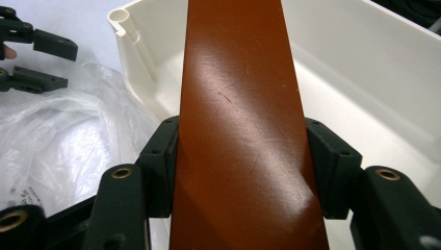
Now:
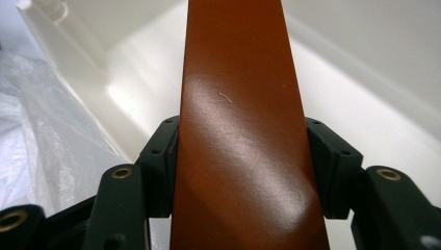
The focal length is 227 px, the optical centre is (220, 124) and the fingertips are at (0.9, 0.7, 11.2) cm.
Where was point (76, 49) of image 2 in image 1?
[141, 64]
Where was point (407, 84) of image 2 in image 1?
[396, 107]
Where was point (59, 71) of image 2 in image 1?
[129, 79]
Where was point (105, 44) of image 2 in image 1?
[157, 62]
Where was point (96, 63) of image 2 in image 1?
[150, 75]
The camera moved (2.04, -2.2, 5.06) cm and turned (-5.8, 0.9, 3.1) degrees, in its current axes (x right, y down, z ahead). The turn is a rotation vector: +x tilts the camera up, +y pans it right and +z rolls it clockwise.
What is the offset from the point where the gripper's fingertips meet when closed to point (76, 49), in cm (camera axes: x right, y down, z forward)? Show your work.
Same point in image 1: (141, 64)
Lens distortion: small
Corrected for the turn = (141, 64) rotated by (5.8, -0.9, -3.1) degrees = (130, 43)
Shift in x = 130 - 76 = 54 px
Pixels from centre = 130 - 220 = -90 px
Depth = (focal length * move right - pixels from centre * move ahead) / shift = (227 * 2.04 - (-90) * 5.06) / 54 = (463.08 - (-455.4)) / 54 = 918.48 / 54 = 17.0 cm
Right of the camera = (x - centre x) * depth / focal length = (76 - 220) * 17.0 / 227 = -10.8 cm
Down from the camera = (y - centre y) * depth / focal length = (49 - 124) * 17.0 / 227 = -5.6 cm
Offset = (right, down, depth) - fingertips = (-10.8, -5.6, 17.0) - (0.9, 0.7, 11.2) = (-11.7, -6.3, 5.8) cm
Would closing now pinch that exact spot? no
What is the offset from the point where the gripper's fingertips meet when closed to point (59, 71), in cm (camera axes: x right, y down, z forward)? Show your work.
Same point in image 1: (129, 79)
Lens distortion: small
Corrected for the turn = (129, 79) rotated by (5.8, -0.9, -3.1) degrees = (120, 59)
Shift in x = 120 - 59 = 61 px
Pixels from centre = 120 - 220 = -100 px
Depth = (focal length * move right - pixels from centre * move ahead) / shift = (227 * 2.04 - (-100) * 5.06) / 61 = (463.08 - (-506)) / 61 = 969.08 / 61 = 15.9 cm
Right of the camera: about -11.4 cm
Down from the camera: about -3.8 cm
Offset = (right, down, depth) - fingertips = (-11.4, -3.8, 15.9) - (0.9, 0.7, 11.2) = (-12.3, -4.5, 4.7) cm
Would closing now pinch that exact spot? no
